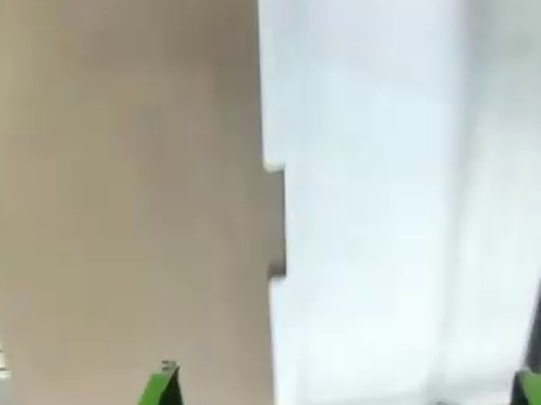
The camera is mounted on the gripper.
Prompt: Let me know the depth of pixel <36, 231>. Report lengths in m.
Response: 0.466 meters

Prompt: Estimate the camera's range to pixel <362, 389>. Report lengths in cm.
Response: 55.9 centimeters

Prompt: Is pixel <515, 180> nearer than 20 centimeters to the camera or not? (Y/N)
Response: N

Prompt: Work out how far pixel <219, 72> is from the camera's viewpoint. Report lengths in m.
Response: 0.427 meters

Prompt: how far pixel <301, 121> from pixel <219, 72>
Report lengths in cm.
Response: 7.0 centimeters

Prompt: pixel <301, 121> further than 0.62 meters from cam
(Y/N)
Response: N

